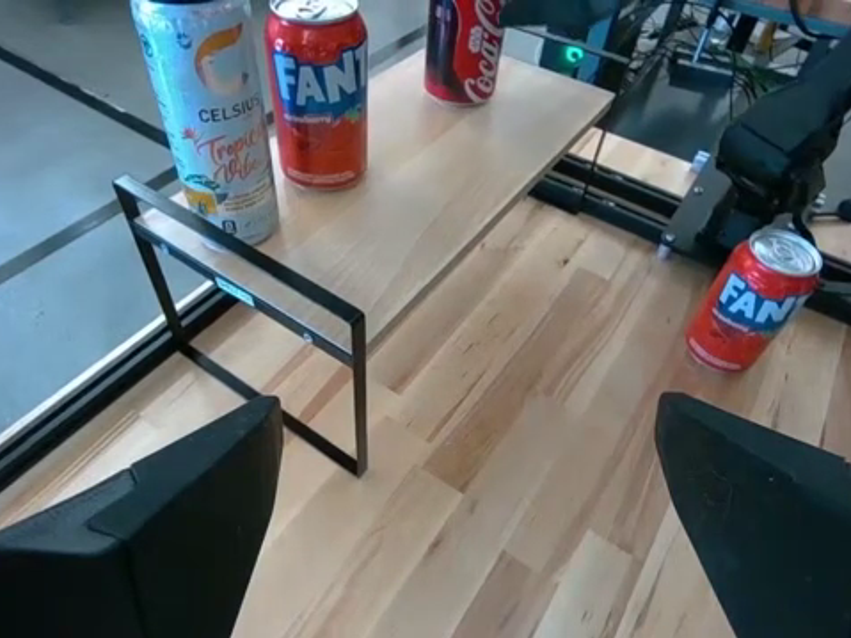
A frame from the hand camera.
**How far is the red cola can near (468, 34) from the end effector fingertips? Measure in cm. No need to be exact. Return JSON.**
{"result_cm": 45}

